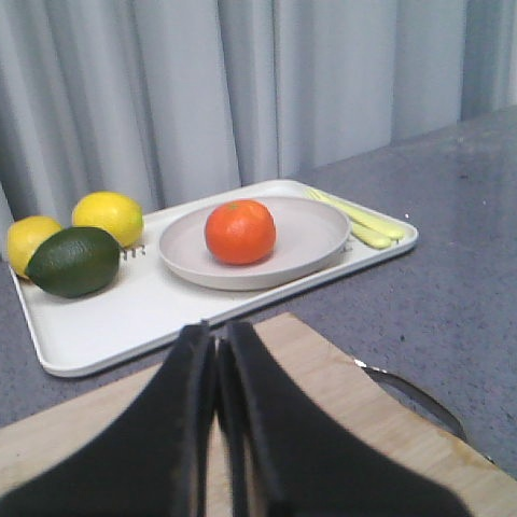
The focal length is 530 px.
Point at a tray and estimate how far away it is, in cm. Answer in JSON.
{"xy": [82, 336], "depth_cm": 43.4}
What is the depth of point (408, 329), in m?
0.403
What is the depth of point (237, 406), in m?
0.093
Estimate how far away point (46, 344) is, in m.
0.429
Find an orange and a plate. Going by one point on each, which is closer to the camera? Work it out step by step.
Orange: at (240, 226), depth ≈ 49.2 cm
Plate: at (312, 228), depth ≈ 58.3 cm
Depths: 49.2 < 58.3
Closer to the camera: orange
